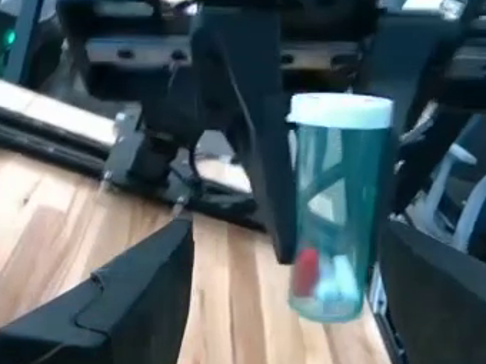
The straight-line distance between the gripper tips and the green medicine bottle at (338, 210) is 2 centimetres.
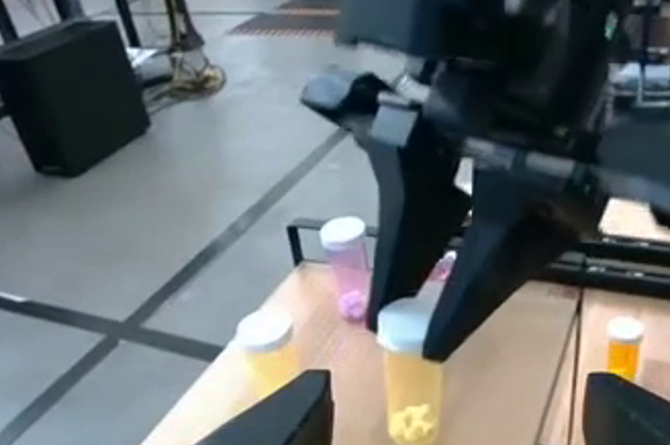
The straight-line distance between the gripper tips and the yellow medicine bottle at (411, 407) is 15 centimetres.
